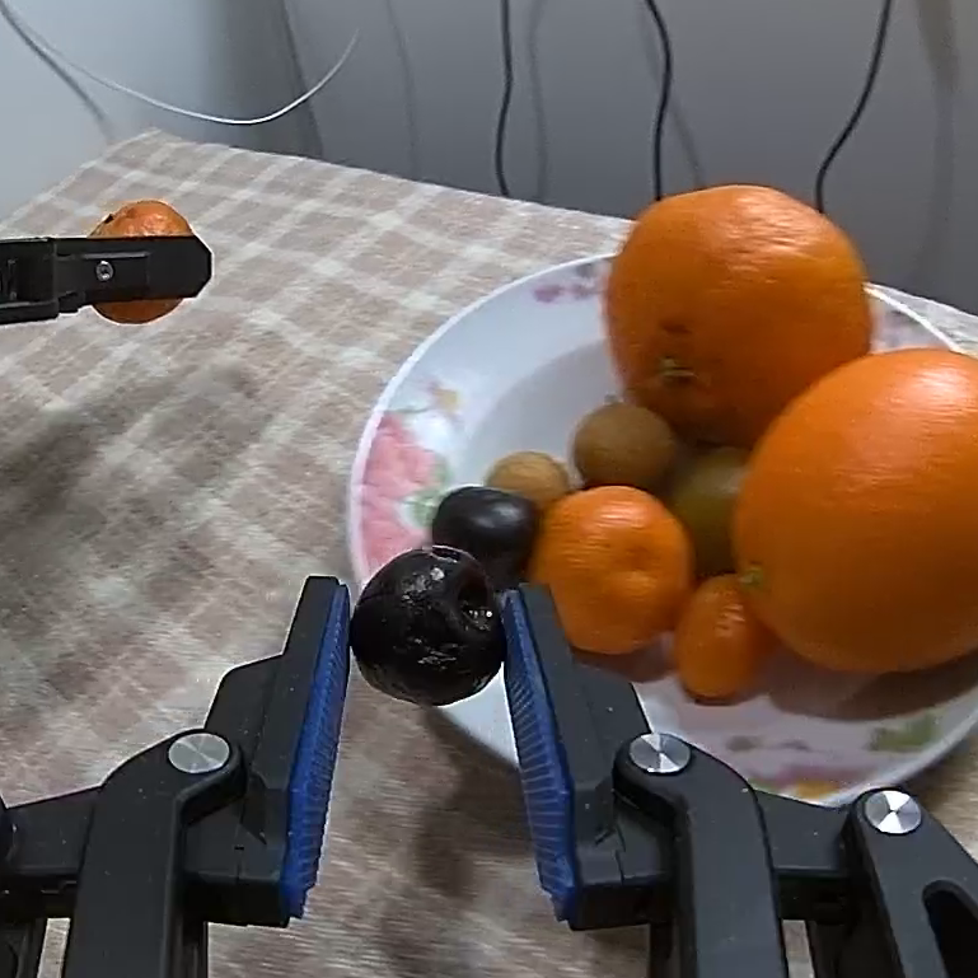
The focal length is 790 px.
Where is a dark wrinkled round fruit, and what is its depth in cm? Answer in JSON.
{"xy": [422, 633], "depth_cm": 11.5}
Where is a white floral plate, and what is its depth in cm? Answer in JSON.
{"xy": [522, 364], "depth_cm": 23.3}
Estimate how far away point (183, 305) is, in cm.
32.8
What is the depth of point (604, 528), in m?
0.163
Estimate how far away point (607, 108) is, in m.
0.480
